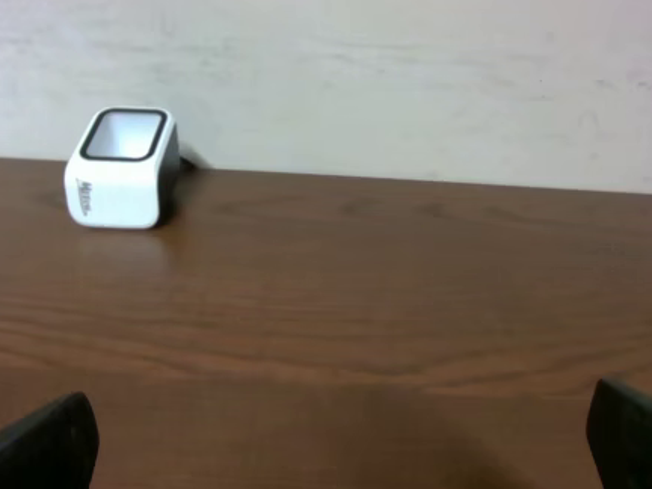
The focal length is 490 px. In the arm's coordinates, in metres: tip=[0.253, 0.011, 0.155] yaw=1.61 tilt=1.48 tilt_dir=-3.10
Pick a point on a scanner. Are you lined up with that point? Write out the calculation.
Scanner: pixel (121, 169)
Going straight down, the gripper lands: below the picture
Offset right in the picture ≈ -0.196 m
Offset up in the picture ≈ 0.365 m
Picture right, in the arm's axes = (cos(yaw), sin(yaw)) = (cos(1.61), sin(1.61)) = (-0.039, 0.999)
Picture up, in the arm's axes = (-sin(yaw), cos(yaw)) = (-0.999, -0.039)
Move = offset right × picture right + offset up × picture up = -0.196 × (-0.039, 0.999) + 0.365 × (-0.999, -0.039) = (-0.357, -0.210) m
Target = tip + move = (0.253, 0.011) + (-0.357, -0.210) = (-0.104, -0.199) m
Distance to move = √((-0.357)² + (-0.210)²) = 0.414 m
Lined up (within 0.02 m)? 0.414 ≥ 0.02, so no
